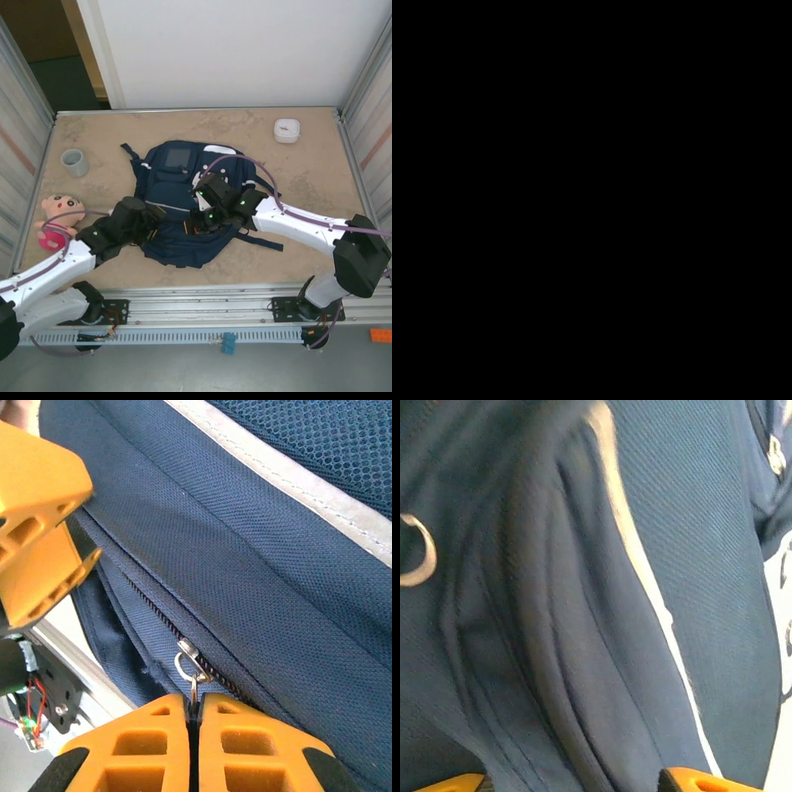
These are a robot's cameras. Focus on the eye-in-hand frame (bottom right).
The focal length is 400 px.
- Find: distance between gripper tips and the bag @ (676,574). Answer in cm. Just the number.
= 8
